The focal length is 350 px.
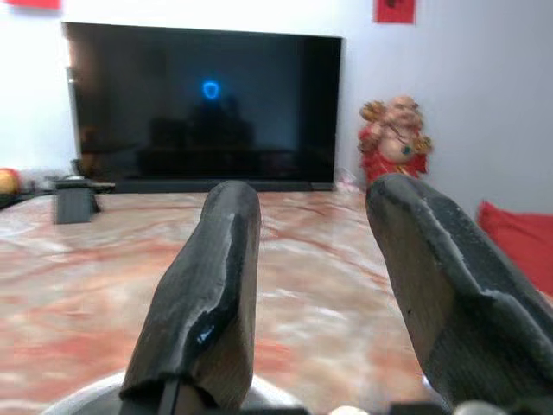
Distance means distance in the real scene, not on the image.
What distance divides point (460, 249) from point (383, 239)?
0.03 m

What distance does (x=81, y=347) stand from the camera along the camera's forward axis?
1.030ft

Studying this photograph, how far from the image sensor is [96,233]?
2.024 feet

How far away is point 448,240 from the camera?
63 millimetres

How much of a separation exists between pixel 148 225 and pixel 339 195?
51.2cm

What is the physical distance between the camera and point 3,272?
45.6 centimetres

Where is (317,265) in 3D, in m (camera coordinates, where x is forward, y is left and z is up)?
(0.501, -0.059, -0.089)

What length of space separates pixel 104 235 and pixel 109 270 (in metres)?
0.16

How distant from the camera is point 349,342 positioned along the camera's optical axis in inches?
12.99

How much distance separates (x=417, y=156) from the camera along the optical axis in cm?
130.7

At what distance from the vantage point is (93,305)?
383mm

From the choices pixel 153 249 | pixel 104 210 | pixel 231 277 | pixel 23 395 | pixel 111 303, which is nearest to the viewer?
pixel 231 277

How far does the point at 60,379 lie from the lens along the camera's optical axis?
0.27 metres

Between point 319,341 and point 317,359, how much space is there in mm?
25

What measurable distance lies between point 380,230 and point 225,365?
5.3cm

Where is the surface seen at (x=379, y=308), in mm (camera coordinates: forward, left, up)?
(393, -116, -118)

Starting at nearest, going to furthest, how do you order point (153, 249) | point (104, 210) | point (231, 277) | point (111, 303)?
point (231, 277), point (111, 303), point (153, 249), point (104, 210)

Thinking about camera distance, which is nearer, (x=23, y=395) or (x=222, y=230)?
(x=222, y=230)

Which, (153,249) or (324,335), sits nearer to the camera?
(324,335)

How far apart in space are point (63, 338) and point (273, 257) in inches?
11.26

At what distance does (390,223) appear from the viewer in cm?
8.4

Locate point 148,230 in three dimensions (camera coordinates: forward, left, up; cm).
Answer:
(64.3, 23.7, -4.9)

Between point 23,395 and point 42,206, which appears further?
point 42,206
